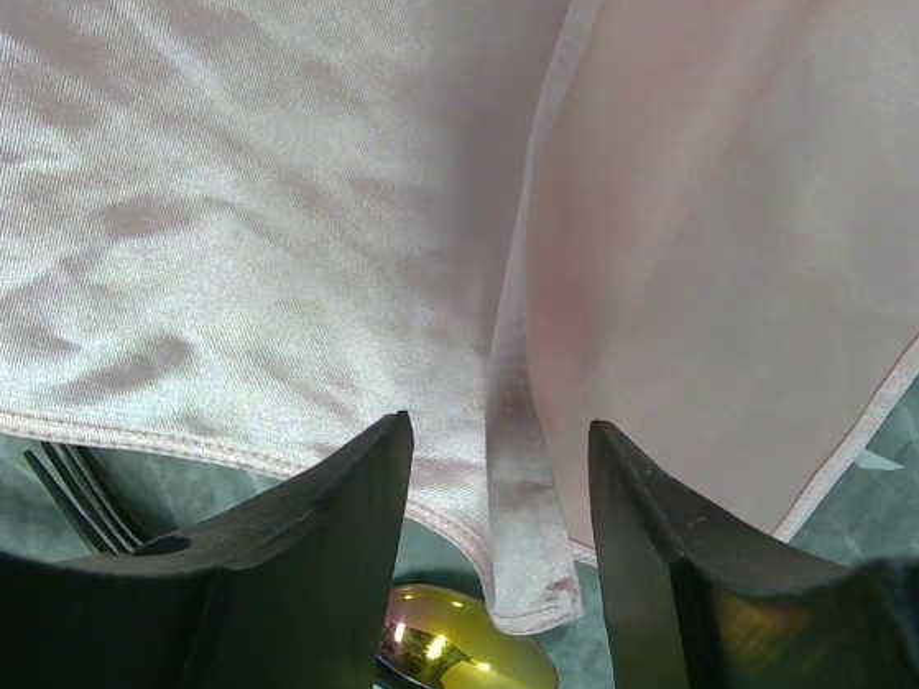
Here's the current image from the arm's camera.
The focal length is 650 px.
- Give the distance from the end effector fingertips to the cloth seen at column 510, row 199.
- About 5.9 centimeters.
- What's the horizontal offset of the spoon seen at column 439, row 643 from the tool tip in this view?
- 2.0 centimeters to the left, approximately.
- Give me the range from the camera to the spoon seen at column 439, row 643.
- It's roughly 20.2 centimeters from the lens.
